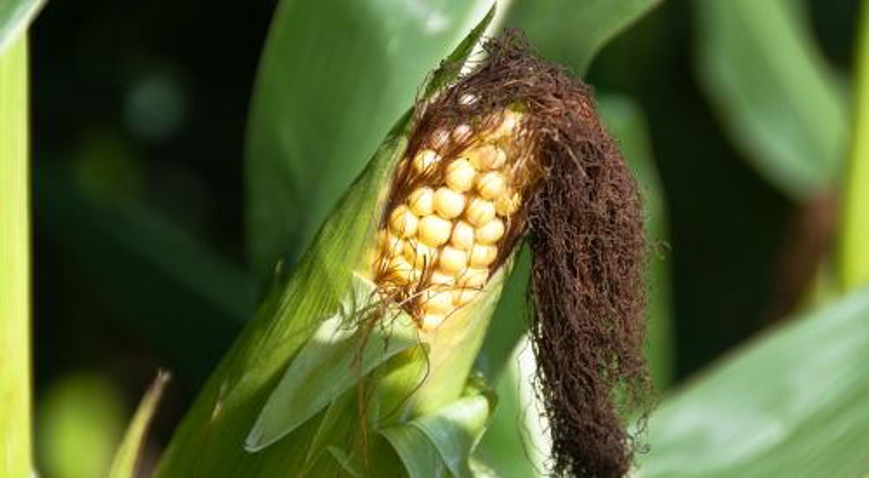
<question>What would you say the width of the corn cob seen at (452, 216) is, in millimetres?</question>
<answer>43</answer>
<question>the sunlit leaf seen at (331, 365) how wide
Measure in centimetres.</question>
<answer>2.1</answer>
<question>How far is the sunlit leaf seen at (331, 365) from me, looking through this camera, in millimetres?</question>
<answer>815</answer>
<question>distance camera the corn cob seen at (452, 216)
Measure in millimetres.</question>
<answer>799</answer>
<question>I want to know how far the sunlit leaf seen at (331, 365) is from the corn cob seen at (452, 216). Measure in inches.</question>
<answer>2.6</answer>
